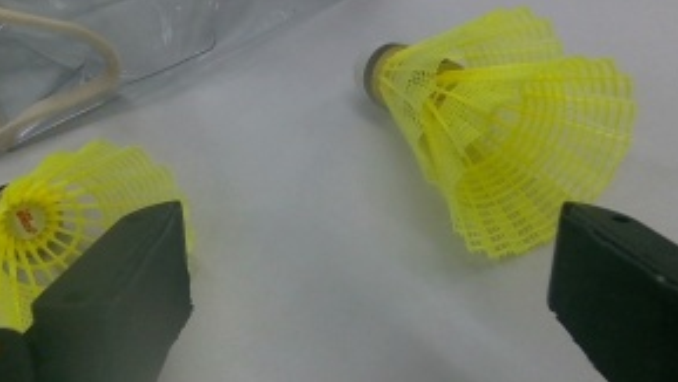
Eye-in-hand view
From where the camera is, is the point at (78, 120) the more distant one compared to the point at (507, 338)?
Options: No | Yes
Yes
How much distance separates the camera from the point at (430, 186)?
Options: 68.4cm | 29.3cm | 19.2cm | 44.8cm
19.2cm
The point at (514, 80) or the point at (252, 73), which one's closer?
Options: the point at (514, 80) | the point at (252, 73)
the point at (514, 80)
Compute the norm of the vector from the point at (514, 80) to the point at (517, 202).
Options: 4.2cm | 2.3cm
4.2cm
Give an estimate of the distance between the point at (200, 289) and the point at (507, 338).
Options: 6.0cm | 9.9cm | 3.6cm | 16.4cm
9.9cm
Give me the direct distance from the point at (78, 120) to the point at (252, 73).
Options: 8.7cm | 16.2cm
8.7cm
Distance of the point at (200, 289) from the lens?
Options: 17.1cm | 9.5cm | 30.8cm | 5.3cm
17.1cm
